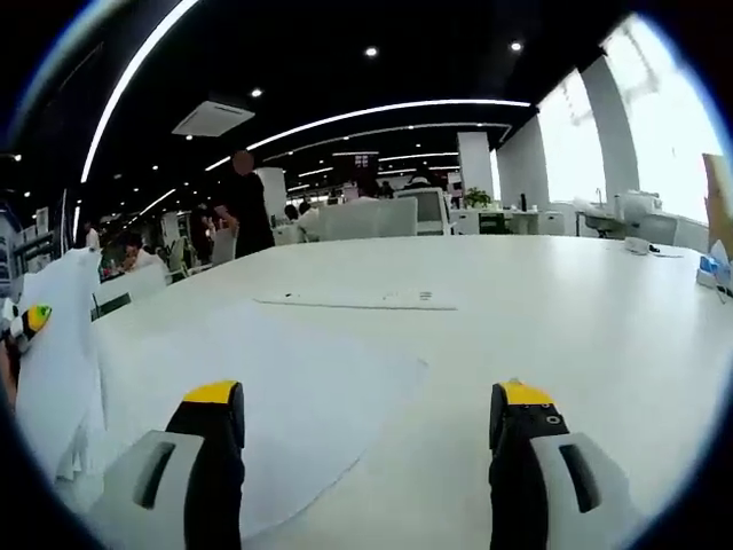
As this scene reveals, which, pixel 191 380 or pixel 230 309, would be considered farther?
pixel 230 309

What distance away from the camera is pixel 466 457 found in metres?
0.09

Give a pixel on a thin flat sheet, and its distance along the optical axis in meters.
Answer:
(355,301), 0.318 meters

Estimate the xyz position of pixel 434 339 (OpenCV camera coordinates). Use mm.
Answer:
(62, 56, 210)

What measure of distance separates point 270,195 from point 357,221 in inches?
209.18

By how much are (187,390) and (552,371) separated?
0.973 ft

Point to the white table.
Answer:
(573, 332)

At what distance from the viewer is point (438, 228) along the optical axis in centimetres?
204.1

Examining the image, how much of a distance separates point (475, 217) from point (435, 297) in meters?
2.84

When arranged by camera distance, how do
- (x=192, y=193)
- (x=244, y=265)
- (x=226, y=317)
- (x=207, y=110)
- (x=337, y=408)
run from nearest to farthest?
(x=337, y=408)
(x=226, y=317)
(x=244, y=265)
(x=207, y=110)
(x=192, y=193)

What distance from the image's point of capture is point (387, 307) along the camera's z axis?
291 millimetres

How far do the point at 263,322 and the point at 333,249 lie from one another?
533mm

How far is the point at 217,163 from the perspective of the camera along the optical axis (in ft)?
13.53

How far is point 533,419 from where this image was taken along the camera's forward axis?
6.4 centimetres

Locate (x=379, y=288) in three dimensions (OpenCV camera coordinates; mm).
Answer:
(19, 15, 364)

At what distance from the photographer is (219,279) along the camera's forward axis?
57.2 centimetres

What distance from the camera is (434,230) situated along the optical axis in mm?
2061

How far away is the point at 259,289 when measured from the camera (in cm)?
42.9

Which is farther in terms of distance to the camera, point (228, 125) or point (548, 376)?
point (228, 125)
